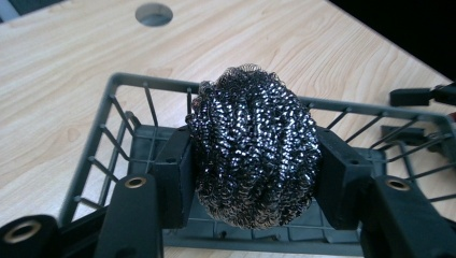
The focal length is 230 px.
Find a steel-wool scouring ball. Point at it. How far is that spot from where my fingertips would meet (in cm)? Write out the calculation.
Where the fingertips would meet: pixel (248, 144), depth ≈ 11.4 cm
Steel-wool scouring ball: pixel (251, 123), depth ≈ 7.7 cm
Forward = object depth − fingertip depth = 7.7 − 11.4 = -3.7 cm
Right of the fingertips ≈ -0.2 cm
Down from the fingertips ≈ -0.9 cm
Distance = √(forward² + right² + down²) = √((-3.7)² + (-0.2)² + (-0.9)²) = 3.8 cm
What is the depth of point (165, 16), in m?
0.32
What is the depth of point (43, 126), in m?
0.22
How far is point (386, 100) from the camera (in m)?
0.30
